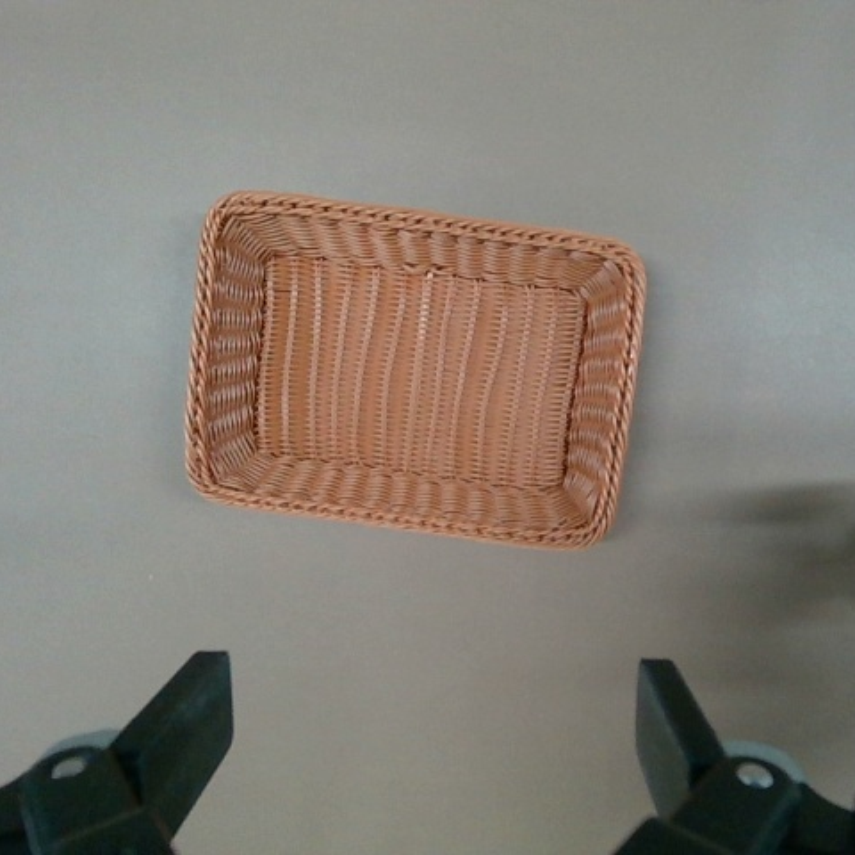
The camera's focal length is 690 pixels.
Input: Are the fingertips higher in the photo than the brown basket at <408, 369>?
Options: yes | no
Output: no
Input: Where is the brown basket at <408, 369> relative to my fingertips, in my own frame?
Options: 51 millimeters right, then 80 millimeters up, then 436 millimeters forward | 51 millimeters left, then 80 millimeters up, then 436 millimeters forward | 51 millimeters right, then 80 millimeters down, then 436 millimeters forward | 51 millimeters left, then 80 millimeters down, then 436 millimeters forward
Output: 51 millimeters left, then 80 millimeters up, then 436 millimeters forward
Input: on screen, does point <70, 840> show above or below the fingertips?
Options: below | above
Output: below
